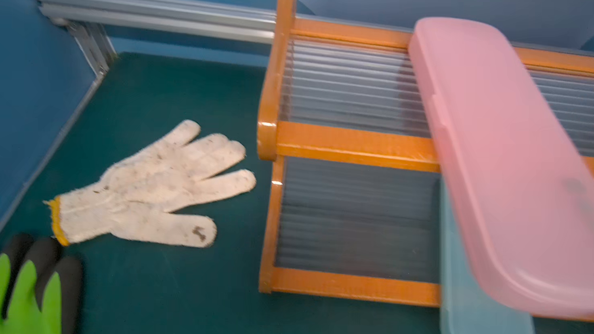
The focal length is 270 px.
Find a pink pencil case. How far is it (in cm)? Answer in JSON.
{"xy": [555, 261], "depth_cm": 12.0}
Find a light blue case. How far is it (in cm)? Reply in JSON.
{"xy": [488, 330], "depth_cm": 22.7}
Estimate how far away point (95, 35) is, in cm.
42.5
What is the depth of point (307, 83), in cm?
19.7
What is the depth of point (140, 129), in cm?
36.3
